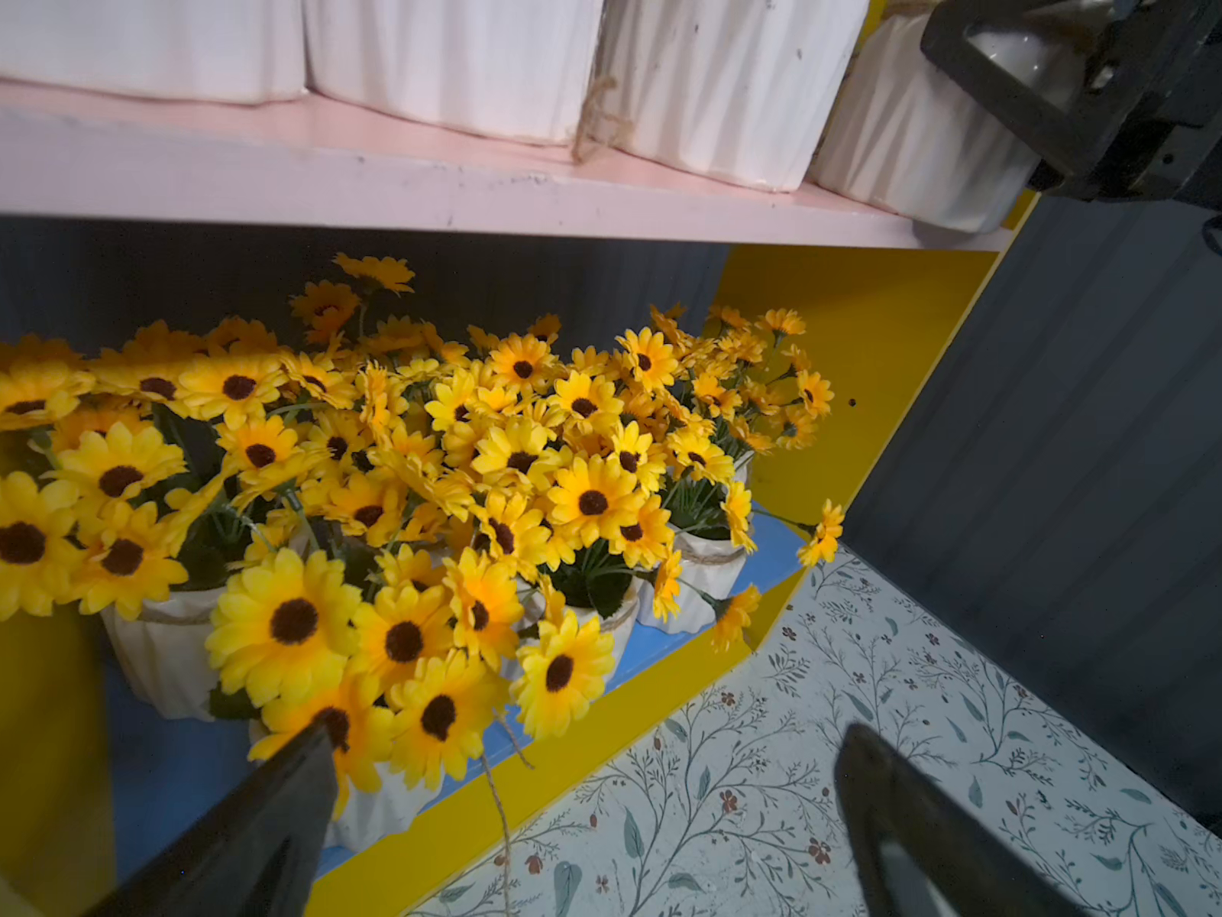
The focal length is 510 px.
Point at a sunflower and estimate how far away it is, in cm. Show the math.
Location: (10, 520)
Edge pixels: (10, 474), (19, 608)
Apparent size = √((19 - 10)² + (608 - 474)²) = 134 px
Real size ≈ 3.5 cm
Depth = focal length · real size / apparent size = 510 · 3.5 / 134 = 13.3 cm
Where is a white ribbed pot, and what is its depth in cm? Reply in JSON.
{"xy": [172, 49], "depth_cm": 8.5}
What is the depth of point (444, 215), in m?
0.104
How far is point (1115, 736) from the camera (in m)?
0.598
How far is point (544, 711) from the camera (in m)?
0.162
